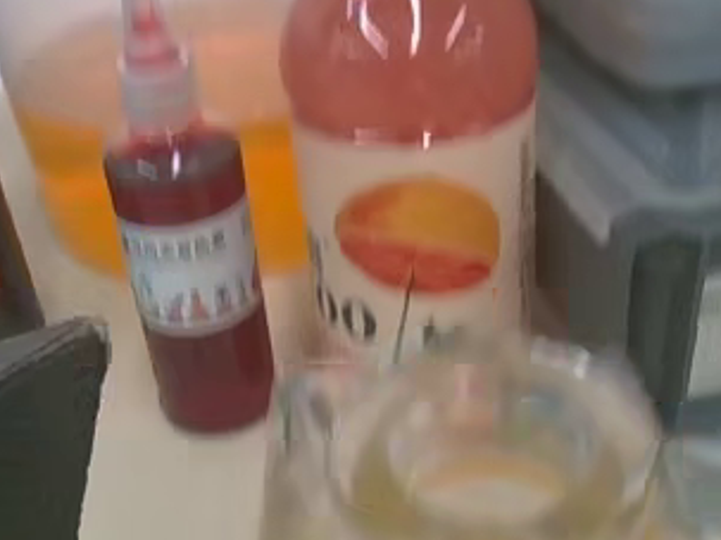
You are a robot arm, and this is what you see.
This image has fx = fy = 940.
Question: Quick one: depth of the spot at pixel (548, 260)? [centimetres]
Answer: roughly 24.1 centimetres

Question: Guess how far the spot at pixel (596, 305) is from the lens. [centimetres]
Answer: roughly 22.5 centimetres

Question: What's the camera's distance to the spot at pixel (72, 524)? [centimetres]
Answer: roughly 8.5 centimetres

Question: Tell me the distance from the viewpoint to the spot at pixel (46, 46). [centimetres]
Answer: roughly 30.9 centimetres

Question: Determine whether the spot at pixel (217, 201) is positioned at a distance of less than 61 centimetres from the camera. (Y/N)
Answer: Y

